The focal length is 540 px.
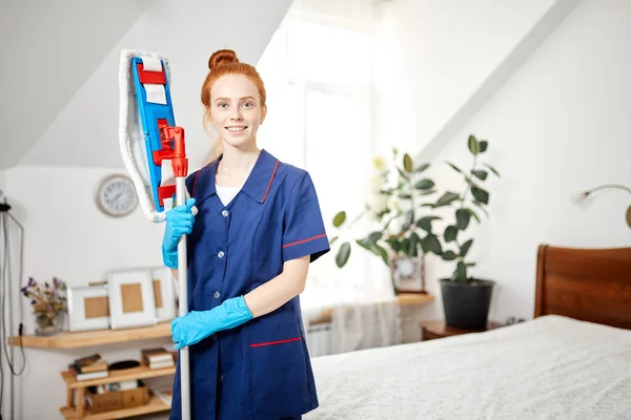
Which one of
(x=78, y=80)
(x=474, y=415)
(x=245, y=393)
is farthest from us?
(x=78, y=80)

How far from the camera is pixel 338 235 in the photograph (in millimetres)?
3383

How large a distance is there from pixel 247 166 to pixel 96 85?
1364mm

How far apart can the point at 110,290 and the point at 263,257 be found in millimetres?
1712

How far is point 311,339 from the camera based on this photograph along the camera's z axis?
3.23 metres

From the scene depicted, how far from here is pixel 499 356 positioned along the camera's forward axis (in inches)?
79.7

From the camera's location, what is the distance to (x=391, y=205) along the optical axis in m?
3.48

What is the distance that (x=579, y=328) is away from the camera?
90.0 inches

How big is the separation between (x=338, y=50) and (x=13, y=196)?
2.12m

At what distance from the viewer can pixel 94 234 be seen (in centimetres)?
270

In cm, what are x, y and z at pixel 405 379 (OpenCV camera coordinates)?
(30, 57, 179)

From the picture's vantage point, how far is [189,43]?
7.39 feet

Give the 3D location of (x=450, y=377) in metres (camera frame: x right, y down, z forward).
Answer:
(0.45, 0.56, 1.81)

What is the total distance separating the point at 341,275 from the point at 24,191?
1916 mm

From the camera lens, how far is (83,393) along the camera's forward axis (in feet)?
7.87

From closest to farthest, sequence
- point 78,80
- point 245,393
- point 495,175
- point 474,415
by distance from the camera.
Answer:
point 245,393, point 474,415, point 78,80, point 495,175

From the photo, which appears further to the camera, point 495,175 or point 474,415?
point 495,175

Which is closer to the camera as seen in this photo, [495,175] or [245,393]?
[245,393]

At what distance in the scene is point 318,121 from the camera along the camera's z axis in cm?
349

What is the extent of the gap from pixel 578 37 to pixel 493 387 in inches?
72.6

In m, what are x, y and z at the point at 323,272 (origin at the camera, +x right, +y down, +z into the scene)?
(0.05, 0.41, 3.53)

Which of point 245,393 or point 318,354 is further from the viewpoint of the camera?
point 318,354

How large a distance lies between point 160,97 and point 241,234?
35cm
